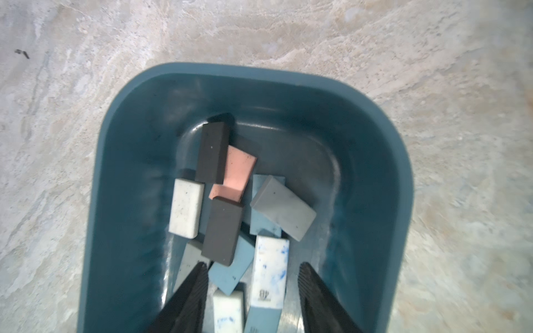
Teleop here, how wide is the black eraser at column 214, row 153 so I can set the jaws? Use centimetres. 2.4 centimetres
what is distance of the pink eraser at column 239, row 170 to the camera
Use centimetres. 14.8 centimetres
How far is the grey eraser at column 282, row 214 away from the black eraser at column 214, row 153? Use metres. 0.066 metres
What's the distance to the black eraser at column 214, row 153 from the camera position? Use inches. 5.7 inches
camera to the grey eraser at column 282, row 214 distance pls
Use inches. 5.2 inches
